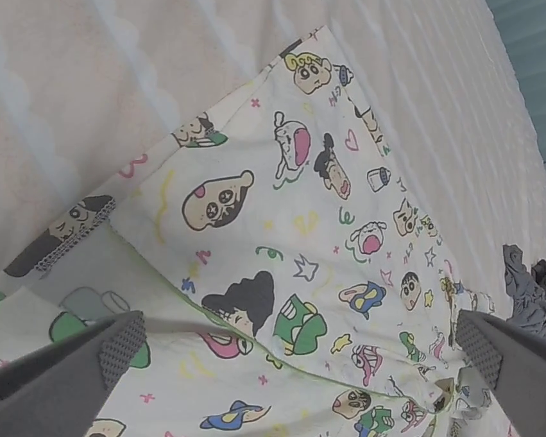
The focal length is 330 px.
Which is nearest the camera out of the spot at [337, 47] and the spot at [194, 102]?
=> the spot at [194, 102]
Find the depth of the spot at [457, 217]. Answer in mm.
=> 476 millimetres
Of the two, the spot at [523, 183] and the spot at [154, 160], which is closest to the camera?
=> the spot at [154, 160]
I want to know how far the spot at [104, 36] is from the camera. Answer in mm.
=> 179 millimetres
